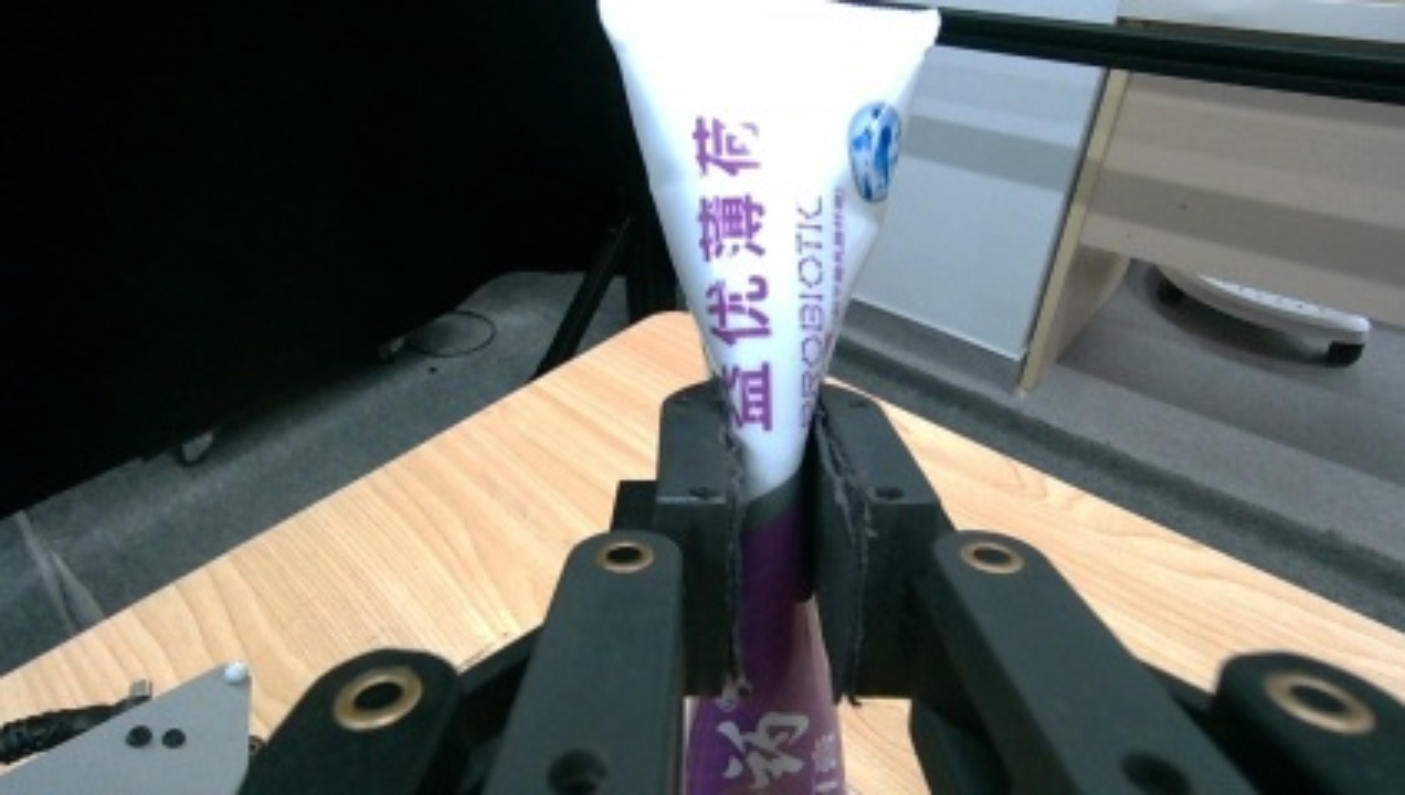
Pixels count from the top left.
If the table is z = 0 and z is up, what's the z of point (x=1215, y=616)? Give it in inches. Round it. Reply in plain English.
Its height is 0in.
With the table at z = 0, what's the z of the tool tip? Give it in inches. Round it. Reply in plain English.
The tips are 8in up.
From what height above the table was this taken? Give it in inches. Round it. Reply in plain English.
It's 11in up.
